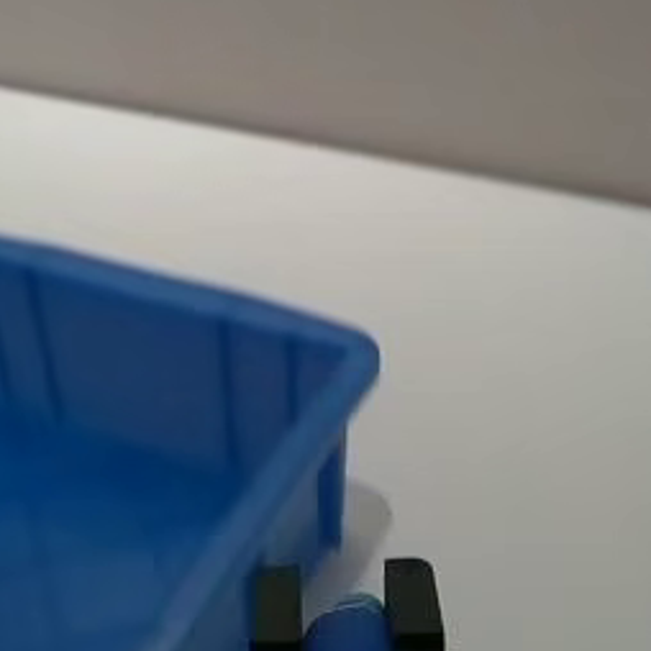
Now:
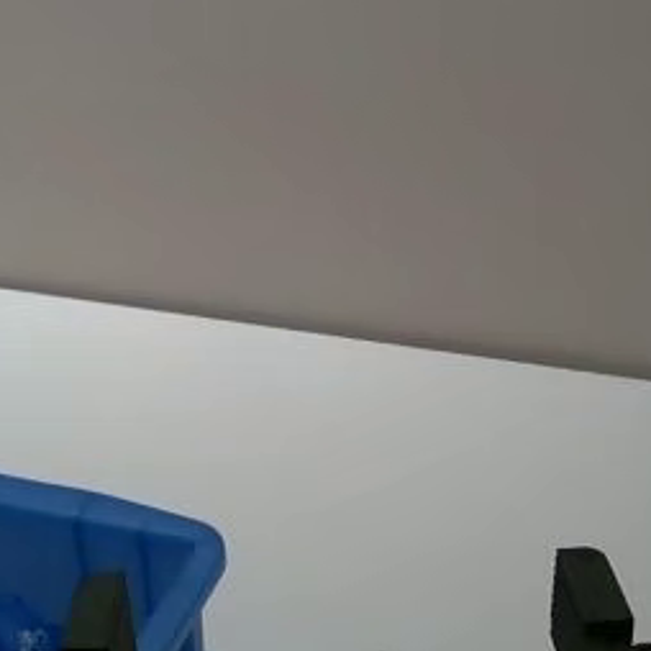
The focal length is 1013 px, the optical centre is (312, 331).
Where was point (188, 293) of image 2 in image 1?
[334, 119]
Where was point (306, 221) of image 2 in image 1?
[470, 44]
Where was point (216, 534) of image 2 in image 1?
[371, 342]
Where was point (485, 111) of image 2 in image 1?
out of view
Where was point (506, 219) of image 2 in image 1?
out of view
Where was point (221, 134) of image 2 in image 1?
out of view
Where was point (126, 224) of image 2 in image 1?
[275, 39]
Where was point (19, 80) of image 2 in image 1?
out of view
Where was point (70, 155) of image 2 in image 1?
out of view
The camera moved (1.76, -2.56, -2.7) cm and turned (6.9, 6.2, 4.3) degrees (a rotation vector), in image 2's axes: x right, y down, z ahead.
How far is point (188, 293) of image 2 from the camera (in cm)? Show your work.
Match in image 1: (334, 119)
Lens distortion: small
Corrected for the turn = (334, 119) rotated by (-6.9, -6.2, -4.3) degrees = (213, 246)
Disparity in y = 246 − 293 = -47 px
Pixels from centre = 246 − 331 = -85 px
Depth = (focal length × move down − pixels from centre × move ahead) ÷ disparity = (1013 × (-2.56) − (-85) × (-2.7)) ÷ (-47) = (-2593.28 − 229.5) ÷ (-47) = -2822.78 ÷ (-47) = 60.1 cm
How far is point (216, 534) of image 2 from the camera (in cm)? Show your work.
Match in image 1: (371, 342)
Lens distortion: small
Corrected for the turn = (371, 342) rotated by (-6.9, -6.2, -4.3) degrees = (267, 464)
Disparity in y = 464 − 534 = -70 px
Pixels from centre = 464 − 331 = 133 px
Depth = (focal length × move down − pixels from centre × move ahead) ÷ disparity = (1013 × (-2.56) − 133 × (-2.7)) ÷ (-70) = (-2593.28 − (-359.1)) ÷ (-70) = -2234.18 ÷ (-70) = 31.9 cm
